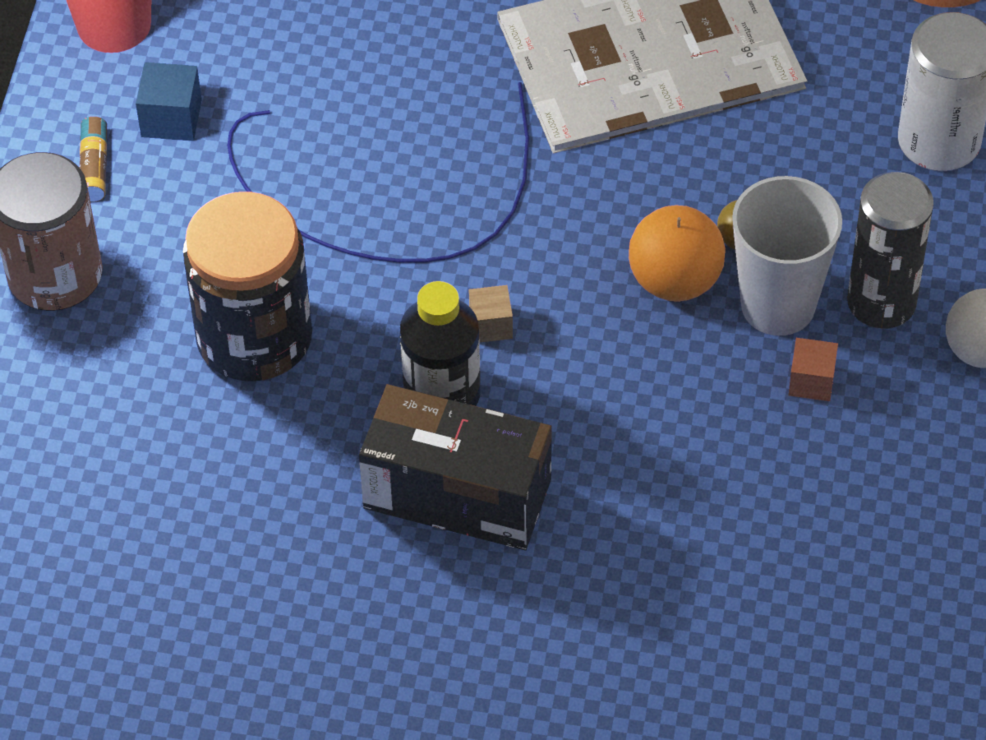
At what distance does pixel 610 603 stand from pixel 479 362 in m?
0.210

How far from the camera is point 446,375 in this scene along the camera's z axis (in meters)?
2.356

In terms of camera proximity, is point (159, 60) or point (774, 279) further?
point (159, 60)

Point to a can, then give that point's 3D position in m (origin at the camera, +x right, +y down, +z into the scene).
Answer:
(48, 232), at (-0.330, -0.102, 2.386)

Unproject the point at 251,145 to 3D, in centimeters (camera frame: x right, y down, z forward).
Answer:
(-19.2, -17.9, 256.0)

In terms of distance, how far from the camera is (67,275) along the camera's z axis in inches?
95.92

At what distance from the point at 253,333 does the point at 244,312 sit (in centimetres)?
2.7

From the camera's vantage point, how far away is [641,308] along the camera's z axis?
2466mm

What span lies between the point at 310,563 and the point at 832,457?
395 mm

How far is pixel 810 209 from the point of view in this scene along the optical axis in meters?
2.412

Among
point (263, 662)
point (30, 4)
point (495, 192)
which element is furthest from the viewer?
point (30, 4)

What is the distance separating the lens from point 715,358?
8.002 ft

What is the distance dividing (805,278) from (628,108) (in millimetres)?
264

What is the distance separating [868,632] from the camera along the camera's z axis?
7.558ft

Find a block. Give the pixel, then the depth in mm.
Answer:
(813, 369), 2394 mm

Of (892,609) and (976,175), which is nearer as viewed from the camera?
(892,609)

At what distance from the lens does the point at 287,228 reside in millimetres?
2350

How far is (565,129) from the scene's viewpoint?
2553mm

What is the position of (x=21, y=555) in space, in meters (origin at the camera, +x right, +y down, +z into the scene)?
(-0.343, 0.135, 2.348)
